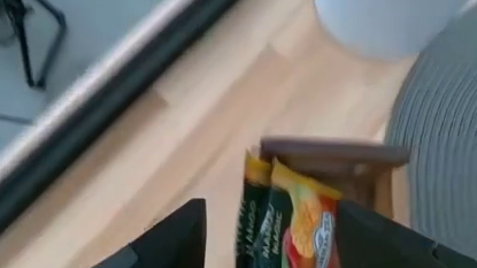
1. Quick one: lateral offset from the jaws to the matt white pot seen at (390, 1) in cm?
right: 7.3 centimeters
2. What's the remaining forward stroke to the wooden tray seen at (359, 167) in cm?
7.4 centimeters
3. For the next grasp on the wooden tray seen at (359, 167), shift left or shift right?
right
4. From the fingertips, how far forward (along the gripper axis) is the matt white pot seen at (390, 1) in cm?
12.3 centimeters
